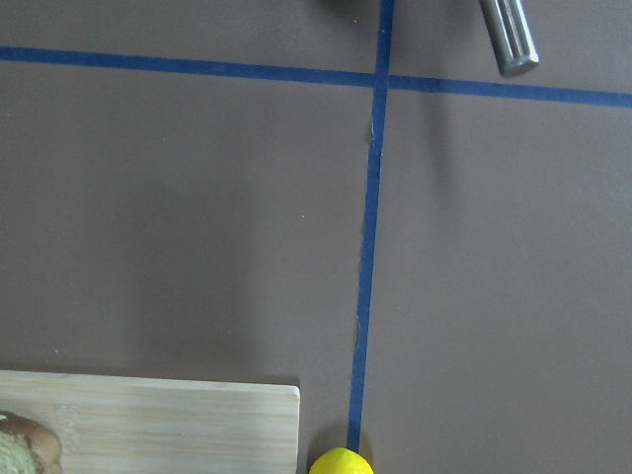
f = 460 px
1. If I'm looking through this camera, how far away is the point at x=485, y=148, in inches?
around 13.8 in
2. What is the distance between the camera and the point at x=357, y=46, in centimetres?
around 34.4 cm
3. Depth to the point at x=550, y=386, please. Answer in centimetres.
around 36.3 cm
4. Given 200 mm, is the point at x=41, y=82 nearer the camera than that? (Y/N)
N
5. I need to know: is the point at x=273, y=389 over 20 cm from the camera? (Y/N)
Y
